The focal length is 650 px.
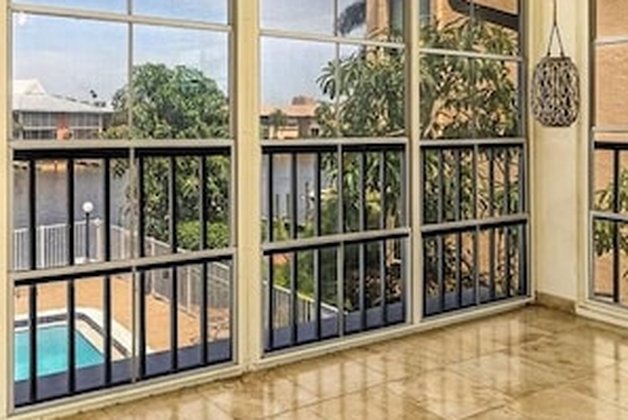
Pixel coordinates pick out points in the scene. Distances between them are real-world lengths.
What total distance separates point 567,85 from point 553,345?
1.70 m

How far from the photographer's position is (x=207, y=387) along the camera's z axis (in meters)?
3.53

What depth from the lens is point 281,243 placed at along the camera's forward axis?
3.86 metres

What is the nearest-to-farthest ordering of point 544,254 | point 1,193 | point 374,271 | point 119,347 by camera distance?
1. point 1,193
2. point 119,347
3. point 374,271
4. point 544,254

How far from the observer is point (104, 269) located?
3238 mm

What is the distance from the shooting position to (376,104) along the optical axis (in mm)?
4216

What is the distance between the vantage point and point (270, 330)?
3888mm

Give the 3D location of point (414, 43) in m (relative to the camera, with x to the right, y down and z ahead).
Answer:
(0.65, -1.10, 4.29)

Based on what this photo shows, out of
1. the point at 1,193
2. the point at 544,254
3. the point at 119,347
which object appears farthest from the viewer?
the point at 544,254

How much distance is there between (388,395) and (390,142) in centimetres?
160

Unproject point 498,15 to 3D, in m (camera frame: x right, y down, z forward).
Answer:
(1.35, -1.44, 4.83)

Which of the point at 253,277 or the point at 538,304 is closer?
the point at 253,277

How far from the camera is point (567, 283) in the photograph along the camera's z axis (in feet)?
16.6

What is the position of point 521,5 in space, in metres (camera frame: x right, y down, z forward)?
(1.54, -1.54, 4.93)

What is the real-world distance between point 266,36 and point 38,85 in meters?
1.31

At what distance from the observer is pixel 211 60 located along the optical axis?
3447 millimetres

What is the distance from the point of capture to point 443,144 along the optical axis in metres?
4.59

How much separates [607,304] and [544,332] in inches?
23.9

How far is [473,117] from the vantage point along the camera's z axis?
480cm

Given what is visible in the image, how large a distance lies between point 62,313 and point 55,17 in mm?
1435

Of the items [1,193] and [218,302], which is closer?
[1,193]

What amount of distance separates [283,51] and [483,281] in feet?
7.85

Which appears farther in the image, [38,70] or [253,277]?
[253,277]
